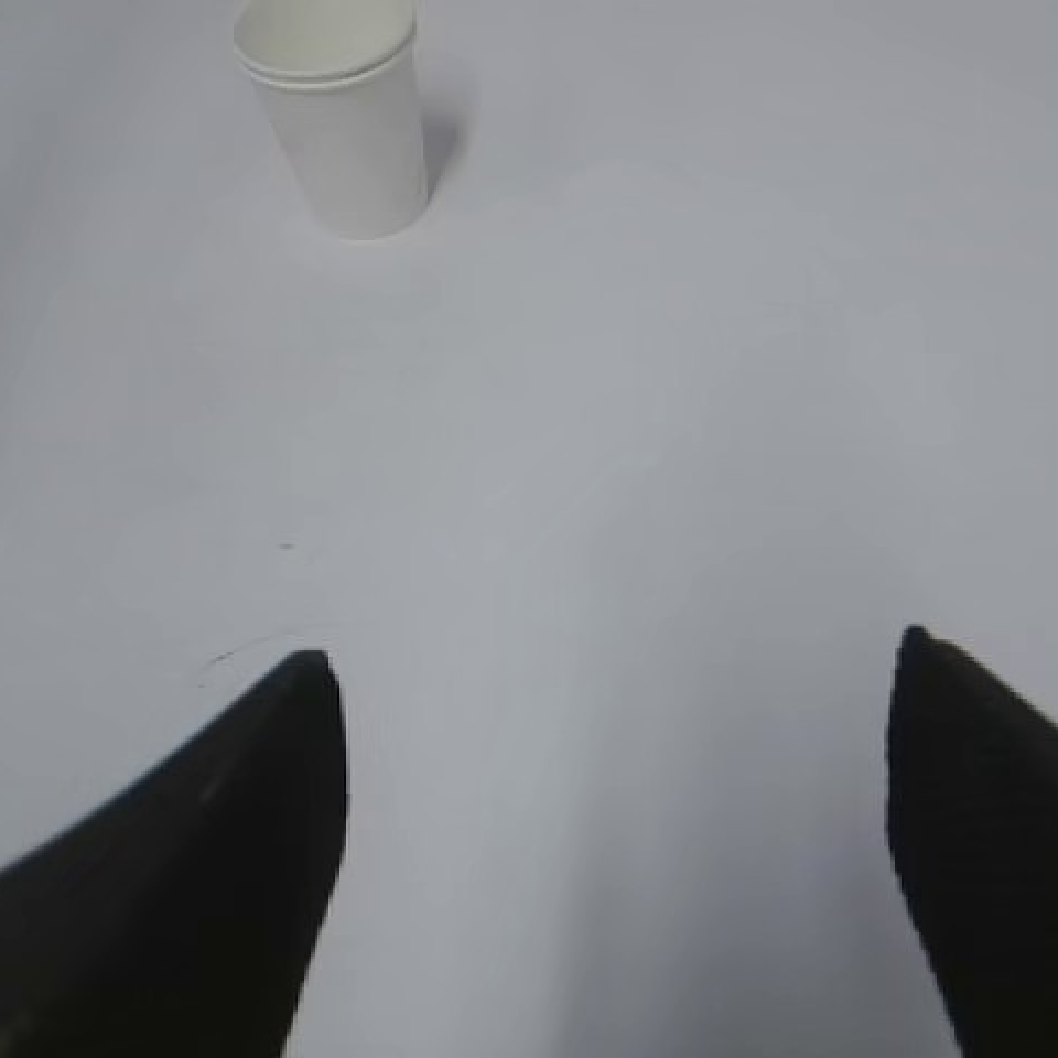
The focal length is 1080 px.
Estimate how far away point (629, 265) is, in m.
0.47
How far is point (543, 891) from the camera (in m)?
0.31
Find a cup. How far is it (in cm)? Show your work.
Pixel: (338, 111)
Opposite edges: (271, 124), (422, 106)
Apparent size = √((422 − 271)² + (124 − 106)²) = 152 px
True size ≈ 6.1 cm
Distance = focal length × true size ÷ apparent size = 1080 × 6.1 ÷ 152 = 43.3 cm
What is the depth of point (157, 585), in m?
0.38
